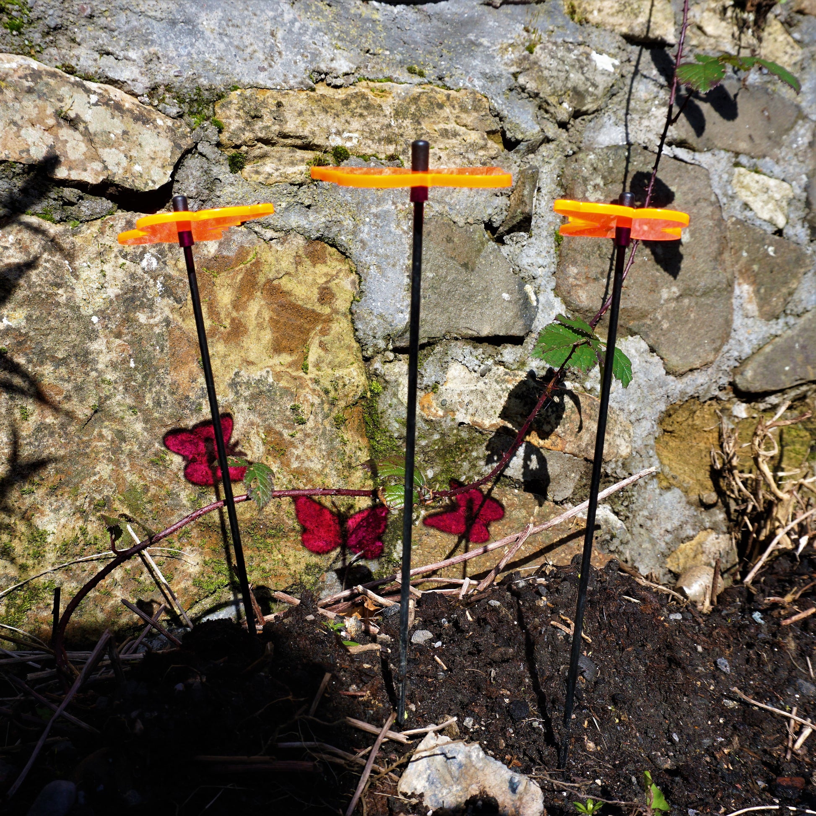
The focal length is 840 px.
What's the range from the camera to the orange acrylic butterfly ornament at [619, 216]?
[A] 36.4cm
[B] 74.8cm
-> A
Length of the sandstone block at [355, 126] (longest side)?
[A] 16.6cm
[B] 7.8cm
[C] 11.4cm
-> A
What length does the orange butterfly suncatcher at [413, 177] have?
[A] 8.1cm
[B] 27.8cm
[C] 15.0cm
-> A
